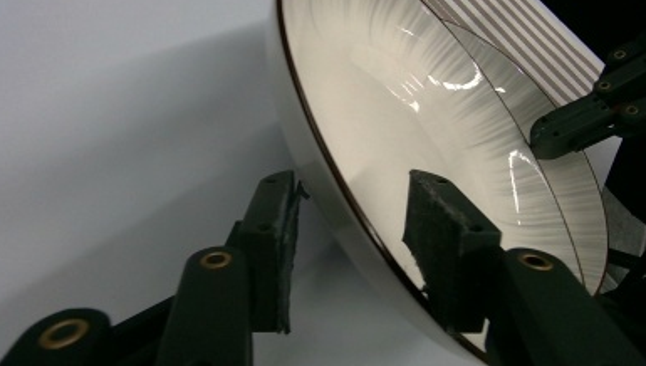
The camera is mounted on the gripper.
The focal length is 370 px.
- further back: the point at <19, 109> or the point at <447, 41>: the point at <447, 41>
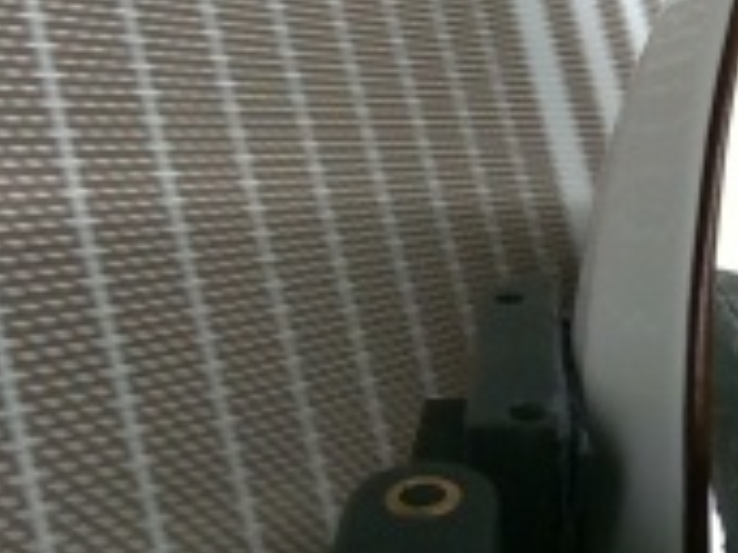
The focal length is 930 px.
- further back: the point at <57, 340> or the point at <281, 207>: the point at <281, 207>
